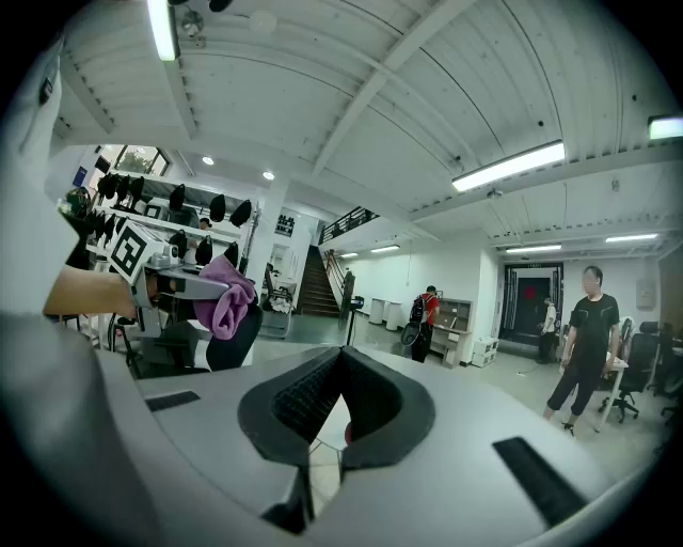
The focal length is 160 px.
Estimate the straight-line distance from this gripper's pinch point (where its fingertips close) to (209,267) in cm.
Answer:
24.7

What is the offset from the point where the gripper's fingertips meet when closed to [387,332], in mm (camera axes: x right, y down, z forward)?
(1145, 1594, 3753)

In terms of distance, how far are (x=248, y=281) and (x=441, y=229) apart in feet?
13.475

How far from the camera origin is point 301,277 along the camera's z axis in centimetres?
431.4

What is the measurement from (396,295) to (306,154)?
4.081 meters

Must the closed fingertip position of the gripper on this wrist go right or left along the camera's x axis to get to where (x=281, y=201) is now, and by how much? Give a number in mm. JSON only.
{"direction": "left", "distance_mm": 847}

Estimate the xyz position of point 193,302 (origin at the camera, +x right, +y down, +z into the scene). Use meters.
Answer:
(-0.219, 0.052, 0.186)

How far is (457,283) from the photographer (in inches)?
122.41

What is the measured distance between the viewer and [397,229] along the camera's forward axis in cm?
384.4

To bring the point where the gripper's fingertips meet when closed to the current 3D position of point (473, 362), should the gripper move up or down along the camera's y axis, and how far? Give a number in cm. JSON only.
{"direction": "down", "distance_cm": 188.9}

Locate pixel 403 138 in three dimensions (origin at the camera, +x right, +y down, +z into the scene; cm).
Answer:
(68.8, -145.8, 148.2)

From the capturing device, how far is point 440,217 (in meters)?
2.949

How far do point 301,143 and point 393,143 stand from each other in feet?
3.895

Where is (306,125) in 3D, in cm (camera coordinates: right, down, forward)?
(-42.4, -167.0, 152.4)

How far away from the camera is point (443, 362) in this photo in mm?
2588

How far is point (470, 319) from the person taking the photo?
2.649 metres

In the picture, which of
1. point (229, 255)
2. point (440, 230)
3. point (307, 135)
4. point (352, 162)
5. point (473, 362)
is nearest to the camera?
point (229, 255)

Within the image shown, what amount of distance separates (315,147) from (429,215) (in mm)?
2182

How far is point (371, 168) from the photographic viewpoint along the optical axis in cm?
211.5

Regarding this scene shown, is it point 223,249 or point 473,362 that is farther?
point 473,362

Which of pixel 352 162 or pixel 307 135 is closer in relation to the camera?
pixel 307 135

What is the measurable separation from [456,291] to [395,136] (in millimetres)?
3162

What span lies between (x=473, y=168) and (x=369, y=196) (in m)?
1.636

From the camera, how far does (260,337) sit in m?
2.088

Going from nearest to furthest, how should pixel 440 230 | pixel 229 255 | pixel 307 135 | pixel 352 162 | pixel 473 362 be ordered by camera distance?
pixel 229 255
pixel 307 135
pixel 352 162
pixel 473 362
pixel 440 230

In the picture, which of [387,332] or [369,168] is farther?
[387,332]

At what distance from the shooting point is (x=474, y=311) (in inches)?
104.09
